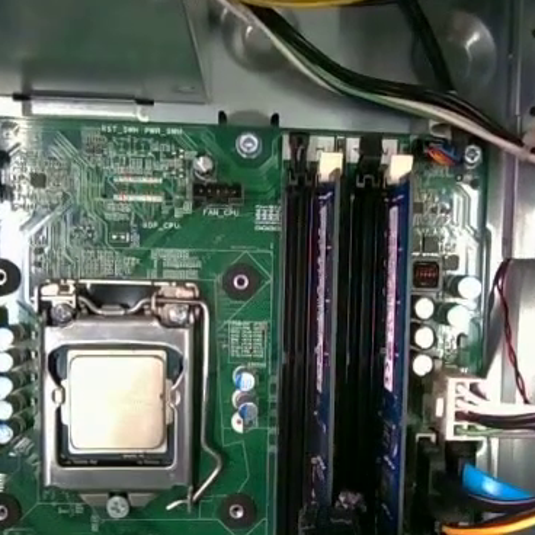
<question>I'd like to know the width of the processor socket located at (114,413).
A) 0.096 metres
B) 0.031 metres
C) 0.045 metres
D) 0.066 metres</question>
<answer>B)</answer>
